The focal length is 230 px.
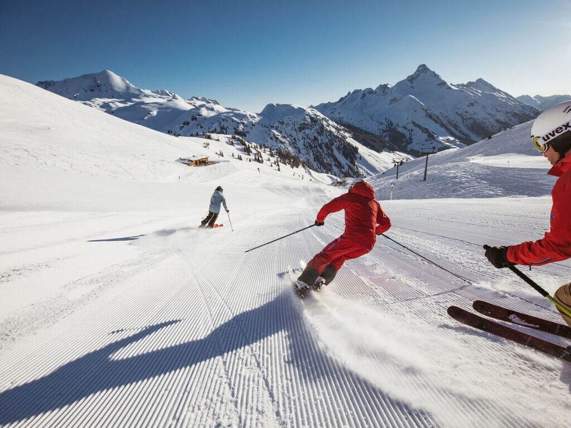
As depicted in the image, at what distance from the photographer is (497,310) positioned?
268 cm

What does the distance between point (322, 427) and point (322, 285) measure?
2.01 metres

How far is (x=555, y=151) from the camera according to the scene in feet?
6.77

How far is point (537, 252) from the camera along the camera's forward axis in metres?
1.99

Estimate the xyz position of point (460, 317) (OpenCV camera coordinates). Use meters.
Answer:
(2.01, 1.19, 2.63)

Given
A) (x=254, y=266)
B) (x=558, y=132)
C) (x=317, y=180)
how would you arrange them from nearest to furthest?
(x=558, y=132) → (x=254, y=266) → (x=317, y=180)

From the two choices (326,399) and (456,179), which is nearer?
(326,399)

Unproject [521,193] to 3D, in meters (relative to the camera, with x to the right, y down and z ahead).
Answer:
(19.43, -1.68, 18.94)

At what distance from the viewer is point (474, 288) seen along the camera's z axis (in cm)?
332

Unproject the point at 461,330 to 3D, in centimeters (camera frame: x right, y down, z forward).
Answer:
(191, 126, 248)

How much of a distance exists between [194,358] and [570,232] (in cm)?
337

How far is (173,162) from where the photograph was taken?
25.3 metres

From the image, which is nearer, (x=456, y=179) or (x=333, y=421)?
(x=333, y=421)

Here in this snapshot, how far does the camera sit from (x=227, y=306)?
10.3ft

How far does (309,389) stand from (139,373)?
1.54m

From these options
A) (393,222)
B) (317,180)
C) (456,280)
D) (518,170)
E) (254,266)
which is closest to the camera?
(456,280)

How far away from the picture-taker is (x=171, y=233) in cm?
763

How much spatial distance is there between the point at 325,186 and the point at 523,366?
35.5 meters

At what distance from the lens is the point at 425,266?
4.15 metres

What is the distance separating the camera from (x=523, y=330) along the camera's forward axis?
7.96ft

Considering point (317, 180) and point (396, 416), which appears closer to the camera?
point (396, 416)

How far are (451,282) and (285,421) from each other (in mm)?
3210

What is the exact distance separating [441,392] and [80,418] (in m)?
2.75
